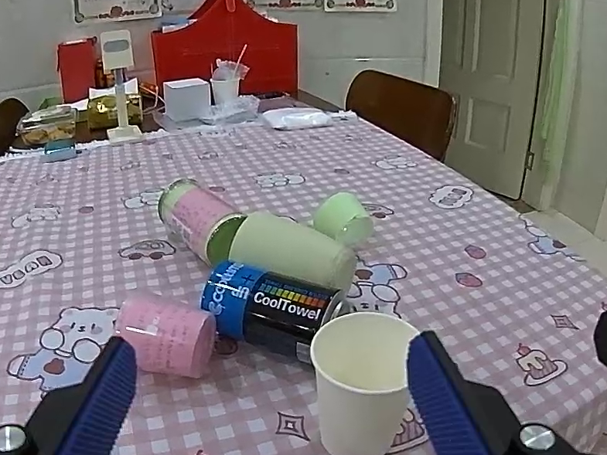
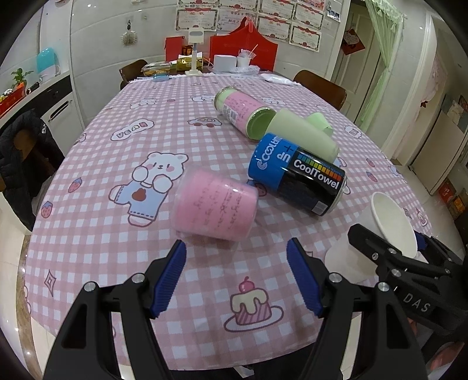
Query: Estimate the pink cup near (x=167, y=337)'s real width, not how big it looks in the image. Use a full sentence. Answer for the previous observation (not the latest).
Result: The real width of the pink cup near (x=167, y=337) is roughly 8.0 cm.
